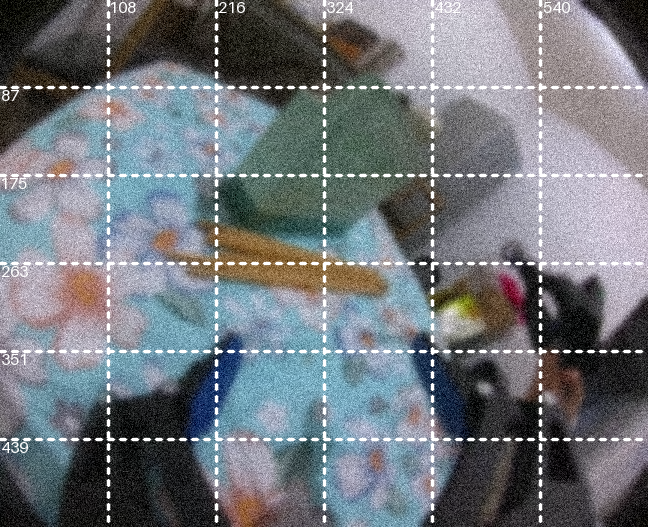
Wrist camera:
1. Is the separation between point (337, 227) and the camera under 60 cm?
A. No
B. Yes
B.
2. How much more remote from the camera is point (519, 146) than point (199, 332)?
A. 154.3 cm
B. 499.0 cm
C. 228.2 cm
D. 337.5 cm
A.
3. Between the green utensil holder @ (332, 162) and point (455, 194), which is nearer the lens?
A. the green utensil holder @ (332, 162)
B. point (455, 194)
A.
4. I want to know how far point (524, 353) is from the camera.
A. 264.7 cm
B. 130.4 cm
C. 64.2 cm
B.
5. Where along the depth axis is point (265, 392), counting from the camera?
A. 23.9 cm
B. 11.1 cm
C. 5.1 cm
B.
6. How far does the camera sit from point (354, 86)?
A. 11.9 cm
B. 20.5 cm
A.
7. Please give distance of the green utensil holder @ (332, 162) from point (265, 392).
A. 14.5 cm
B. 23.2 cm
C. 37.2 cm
A.
